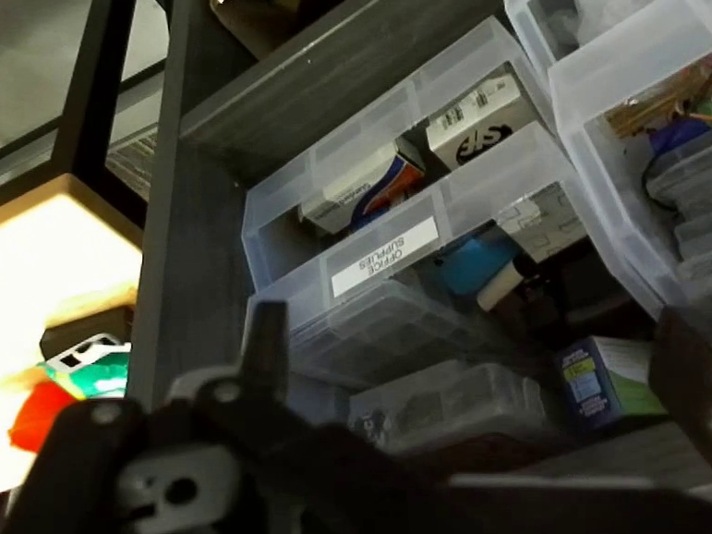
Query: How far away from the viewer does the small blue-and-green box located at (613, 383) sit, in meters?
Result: 0.419 meters.
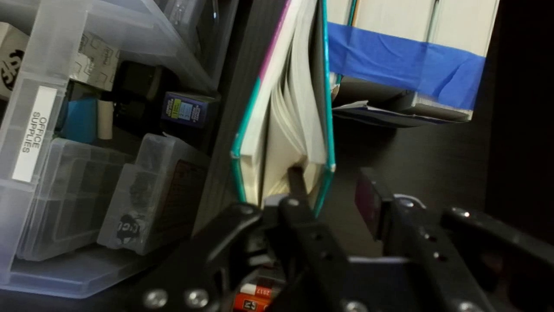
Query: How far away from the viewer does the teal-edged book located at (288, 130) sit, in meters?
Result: 0.162 meters.
